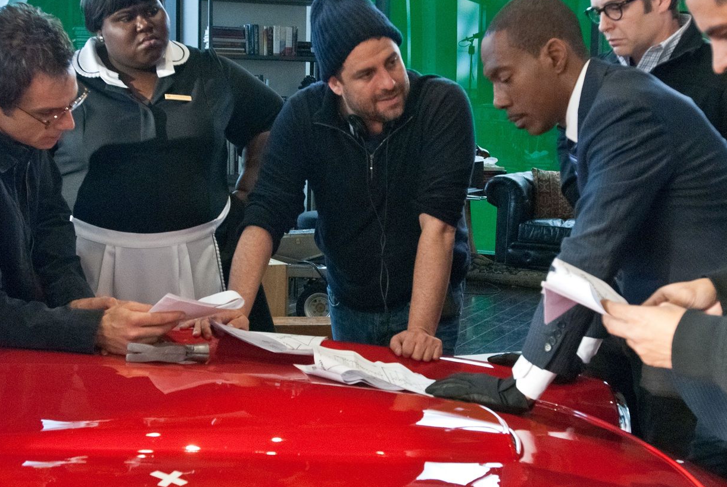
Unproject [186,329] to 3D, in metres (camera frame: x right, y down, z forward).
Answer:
(-0.42, 0.21, 2.31)

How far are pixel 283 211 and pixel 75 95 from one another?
72 cm

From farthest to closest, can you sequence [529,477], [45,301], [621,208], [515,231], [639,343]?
[515,231] → [45,301] → [621,208] → [529,477] → [639,343]

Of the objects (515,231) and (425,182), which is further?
(515,231)

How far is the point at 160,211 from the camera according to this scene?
2960 millimetres

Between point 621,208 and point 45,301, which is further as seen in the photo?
point 45,301

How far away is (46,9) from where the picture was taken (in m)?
8.68

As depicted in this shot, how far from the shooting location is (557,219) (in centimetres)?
840

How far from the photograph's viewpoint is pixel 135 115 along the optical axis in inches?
115

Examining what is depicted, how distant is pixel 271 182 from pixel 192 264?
0.44 meters

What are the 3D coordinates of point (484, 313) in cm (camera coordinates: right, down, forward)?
(93, 53, 725)

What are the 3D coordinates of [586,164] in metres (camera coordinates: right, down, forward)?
(0.49, -0.17, 2.05)

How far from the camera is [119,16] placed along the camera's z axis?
9.58ft

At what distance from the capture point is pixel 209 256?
3.10 metres

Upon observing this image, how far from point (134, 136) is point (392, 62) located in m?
0.86

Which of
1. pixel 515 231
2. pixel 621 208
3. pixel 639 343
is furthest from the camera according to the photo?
pixel 515 231

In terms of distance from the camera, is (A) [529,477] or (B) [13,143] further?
(B) [13,143]

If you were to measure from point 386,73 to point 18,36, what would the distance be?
92cm

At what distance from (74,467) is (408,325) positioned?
138 cm

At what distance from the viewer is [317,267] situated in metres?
5.91

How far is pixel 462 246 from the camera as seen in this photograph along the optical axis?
285 cm

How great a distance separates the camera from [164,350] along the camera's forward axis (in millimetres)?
2041

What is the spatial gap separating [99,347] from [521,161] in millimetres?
7966
